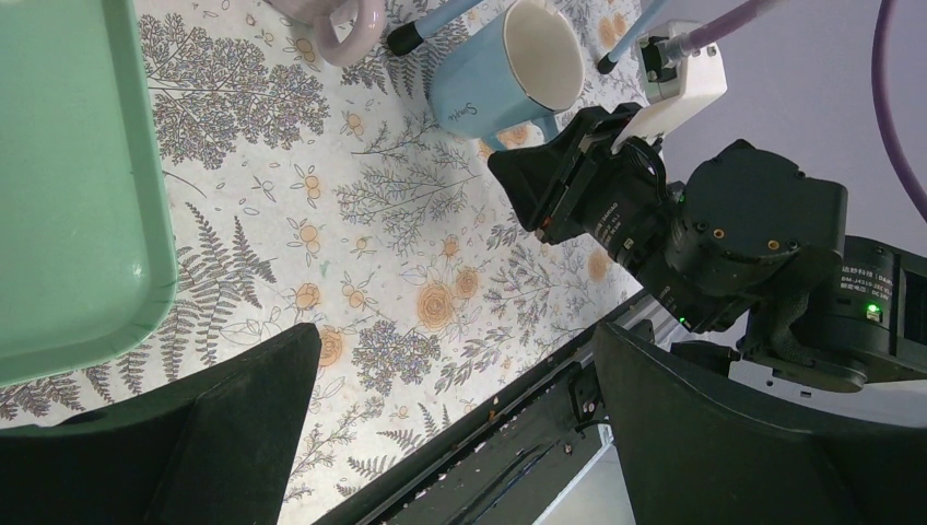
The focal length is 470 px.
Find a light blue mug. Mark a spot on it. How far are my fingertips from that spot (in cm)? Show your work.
Where the fingertips would meet: pixel (458, 327), depth ≈ 14.9 cm
Light blue mug: pixel (506, 82), depth ≈ 33.1 cm
Forward = object depth − fingertip depth = 33.1 − 14.9 = 18.2 cm
Right of the fingertips ≈ 3.1 cm
Down from the fingertips ≈ -14.9 cm
Total distance = √(forward² + right² + down²) = √(18.2² + 3.1² + (-14.9)²) = 23.7 cm
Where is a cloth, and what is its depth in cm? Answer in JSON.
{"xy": [349, 232], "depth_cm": 35.3}
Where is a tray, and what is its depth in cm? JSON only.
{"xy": [87, 267], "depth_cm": 24.4}
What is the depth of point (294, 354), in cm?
12.5
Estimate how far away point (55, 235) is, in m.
0.236
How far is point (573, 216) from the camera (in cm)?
32.2
